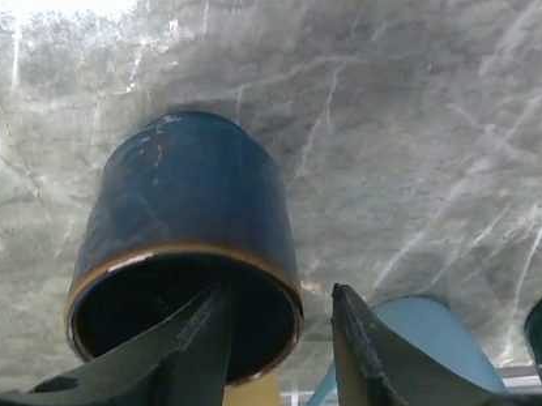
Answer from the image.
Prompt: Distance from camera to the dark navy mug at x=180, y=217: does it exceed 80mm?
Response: Yep.

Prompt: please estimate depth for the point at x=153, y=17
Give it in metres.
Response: About 0.167m.

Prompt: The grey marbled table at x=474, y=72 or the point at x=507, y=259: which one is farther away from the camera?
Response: The point at x=507, y=259, by depth.

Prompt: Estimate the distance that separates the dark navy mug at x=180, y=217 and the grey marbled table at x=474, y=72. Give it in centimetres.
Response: It's about 12.5cm.

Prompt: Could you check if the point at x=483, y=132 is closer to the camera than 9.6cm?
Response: Nope.

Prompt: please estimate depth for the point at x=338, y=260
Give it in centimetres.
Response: Its depth is about 24.1cm.

